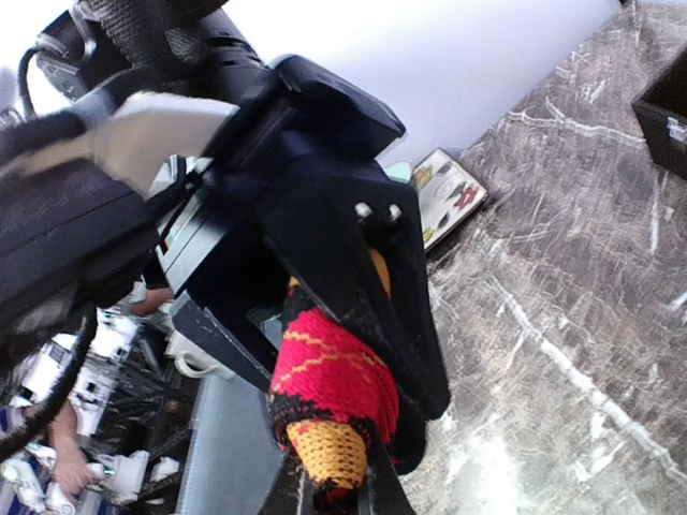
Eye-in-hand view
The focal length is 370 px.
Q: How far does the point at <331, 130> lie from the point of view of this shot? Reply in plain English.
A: The point at <331, 130> sits 3.8in from the camera.
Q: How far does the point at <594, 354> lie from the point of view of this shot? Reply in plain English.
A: The point at <594, 354> sits 8.9in from the camera.
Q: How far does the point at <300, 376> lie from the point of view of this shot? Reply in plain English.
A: The point at <300, 376> sits 3.3in from the camera.
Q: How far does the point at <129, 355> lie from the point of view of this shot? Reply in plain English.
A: The point at <129, 355> sits 123.5in from the camera.
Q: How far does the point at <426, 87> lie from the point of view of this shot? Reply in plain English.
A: The point at <426, 87> sits 21.4in from the camera.
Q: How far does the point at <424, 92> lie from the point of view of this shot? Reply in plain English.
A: The point at <424, 92> sits 21.7in from the camera.
